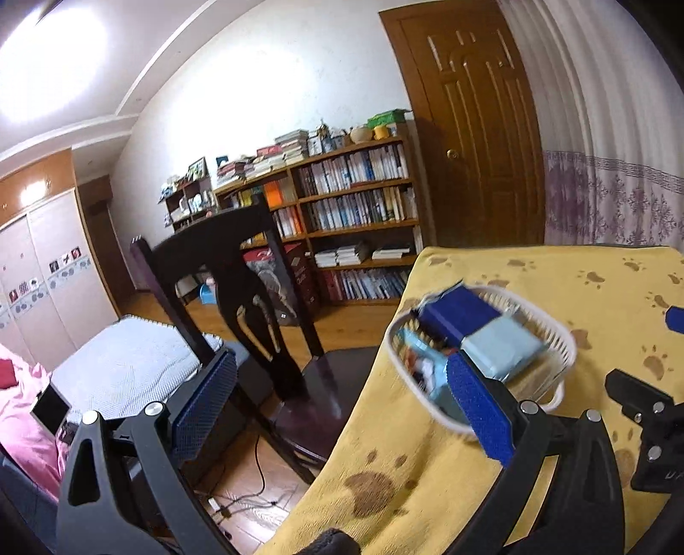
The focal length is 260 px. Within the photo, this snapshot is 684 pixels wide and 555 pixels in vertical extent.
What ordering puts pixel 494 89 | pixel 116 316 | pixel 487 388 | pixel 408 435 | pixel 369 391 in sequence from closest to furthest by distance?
pixel 487 388 → pixel 408 435 → pixel 369 391 → pixel 494 89 → pixel 116 316

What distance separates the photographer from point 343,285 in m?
1.953

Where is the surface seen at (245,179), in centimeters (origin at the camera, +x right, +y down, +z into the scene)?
(-72.2, -77.4, 183.5)

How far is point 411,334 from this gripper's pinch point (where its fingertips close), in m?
0.117

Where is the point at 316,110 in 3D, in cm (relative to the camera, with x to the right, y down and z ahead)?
(-16.7, -121.7, 160.1)

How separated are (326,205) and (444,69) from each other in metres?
1.261

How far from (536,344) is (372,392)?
0.170 m

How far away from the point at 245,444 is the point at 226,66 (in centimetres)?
284.6

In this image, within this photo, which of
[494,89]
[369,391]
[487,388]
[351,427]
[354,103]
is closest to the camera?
[487,388]

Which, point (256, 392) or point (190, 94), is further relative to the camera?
point (190, 94)

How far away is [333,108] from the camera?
5.103ft

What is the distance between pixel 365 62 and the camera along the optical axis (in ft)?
4.325

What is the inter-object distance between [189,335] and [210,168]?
236.3 cm

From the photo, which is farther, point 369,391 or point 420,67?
point 420,67

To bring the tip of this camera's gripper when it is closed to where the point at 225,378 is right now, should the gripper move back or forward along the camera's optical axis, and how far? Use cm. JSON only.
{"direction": "back", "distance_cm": 3.7}

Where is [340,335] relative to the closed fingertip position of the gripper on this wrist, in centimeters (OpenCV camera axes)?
(0.4, 32.0, 153.5)

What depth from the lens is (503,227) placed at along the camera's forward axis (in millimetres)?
1489

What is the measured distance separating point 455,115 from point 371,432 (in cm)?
173.6

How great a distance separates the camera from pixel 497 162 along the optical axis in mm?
1322

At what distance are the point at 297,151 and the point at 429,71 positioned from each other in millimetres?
1035

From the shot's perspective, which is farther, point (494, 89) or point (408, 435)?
point (494, 89)

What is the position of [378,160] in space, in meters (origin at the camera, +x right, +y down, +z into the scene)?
(0.235, -0.730, 1.479)

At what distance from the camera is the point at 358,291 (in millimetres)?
1928

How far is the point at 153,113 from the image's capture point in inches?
88.19

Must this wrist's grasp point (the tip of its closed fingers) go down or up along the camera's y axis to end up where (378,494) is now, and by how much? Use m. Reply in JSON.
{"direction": "down", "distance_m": 0.132}

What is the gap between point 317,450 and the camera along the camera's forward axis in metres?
0.498

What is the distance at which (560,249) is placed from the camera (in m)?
0.422
